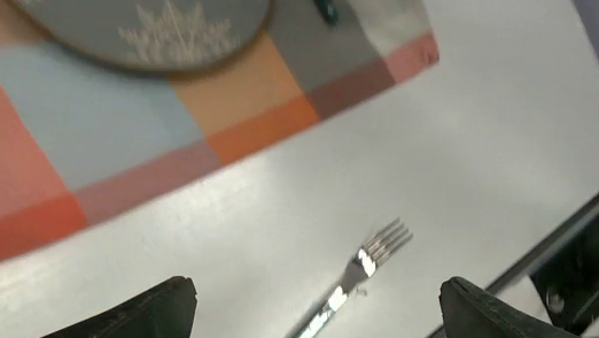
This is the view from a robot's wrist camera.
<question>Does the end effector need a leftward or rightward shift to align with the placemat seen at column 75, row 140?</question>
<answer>Left!</answer>
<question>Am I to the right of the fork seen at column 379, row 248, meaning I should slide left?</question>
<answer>no</answer>
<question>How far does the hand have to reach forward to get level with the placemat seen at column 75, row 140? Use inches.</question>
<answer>It's 6.1 in.</answer>
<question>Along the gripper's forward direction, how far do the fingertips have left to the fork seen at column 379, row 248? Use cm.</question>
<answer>Roughly 16.3 cm ahead of the tips.</answer>
